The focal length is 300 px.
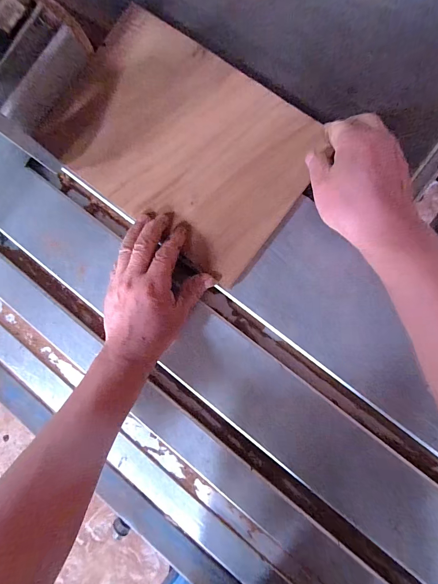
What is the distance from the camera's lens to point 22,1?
321 millimetres

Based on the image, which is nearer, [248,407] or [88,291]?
[248,407]

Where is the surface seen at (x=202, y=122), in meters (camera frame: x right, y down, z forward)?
(-0.019, -0.191, 0.347)

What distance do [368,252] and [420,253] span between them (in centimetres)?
3.6

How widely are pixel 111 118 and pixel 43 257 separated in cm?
18.6

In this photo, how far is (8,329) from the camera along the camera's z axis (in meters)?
0.368

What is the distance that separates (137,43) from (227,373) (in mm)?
397

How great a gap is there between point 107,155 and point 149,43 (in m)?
0.139

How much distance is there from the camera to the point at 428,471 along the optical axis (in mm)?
310

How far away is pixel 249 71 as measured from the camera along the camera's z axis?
1.157 feet

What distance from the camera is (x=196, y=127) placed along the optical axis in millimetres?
348

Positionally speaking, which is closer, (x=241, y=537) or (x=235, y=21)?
(x=241, y=537)

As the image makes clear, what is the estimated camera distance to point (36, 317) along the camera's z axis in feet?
1.200

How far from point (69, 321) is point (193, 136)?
259 millimetres

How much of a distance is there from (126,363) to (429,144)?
39.1cm

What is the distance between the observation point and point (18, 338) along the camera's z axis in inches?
14.38

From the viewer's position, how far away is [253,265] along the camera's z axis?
1.108 feet

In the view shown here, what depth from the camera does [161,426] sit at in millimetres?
338

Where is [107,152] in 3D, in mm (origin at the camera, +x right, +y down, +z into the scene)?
(-132, -164, 362)

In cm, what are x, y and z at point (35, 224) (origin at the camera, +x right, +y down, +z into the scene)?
(-23.1, -8.4, 38.1)
